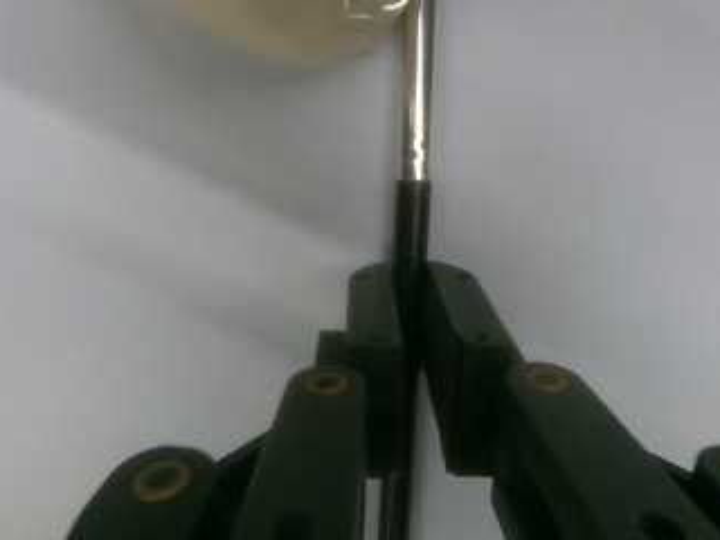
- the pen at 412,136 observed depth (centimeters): 10.8
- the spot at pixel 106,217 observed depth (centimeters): 11.8
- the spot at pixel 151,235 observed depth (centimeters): 11.7
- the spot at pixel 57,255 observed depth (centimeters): 12.0
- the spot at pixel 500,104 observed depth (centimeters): 10.6
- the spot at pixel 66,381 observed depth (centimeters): 12.5
